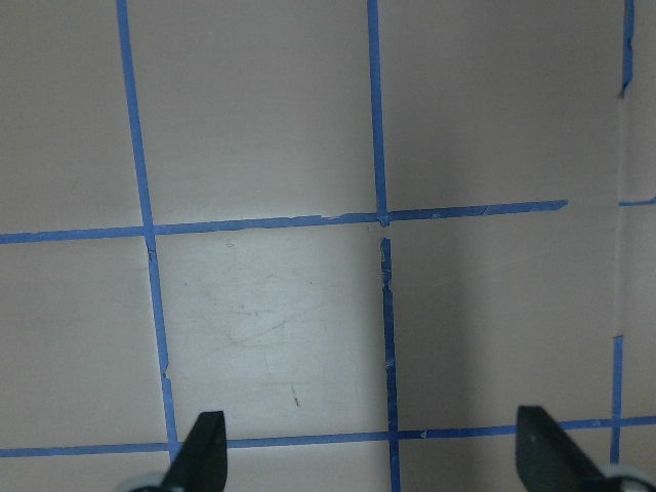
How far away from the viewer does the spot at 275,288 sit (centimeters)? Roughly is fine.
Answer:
49 centimeters.
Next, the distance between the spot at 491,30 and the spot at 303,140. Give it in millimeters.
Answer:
207 millimeters.
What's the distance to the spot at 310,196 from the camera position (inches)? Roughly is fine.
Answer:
19 inches.
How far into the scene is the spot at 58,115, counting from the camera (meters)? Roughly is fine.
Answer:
0.46 meters.
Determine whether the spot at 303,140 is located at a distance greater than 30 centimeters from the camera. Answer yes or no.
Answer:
Yes.
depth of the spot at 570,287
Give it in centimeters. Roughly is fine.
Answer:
49 centimeters.
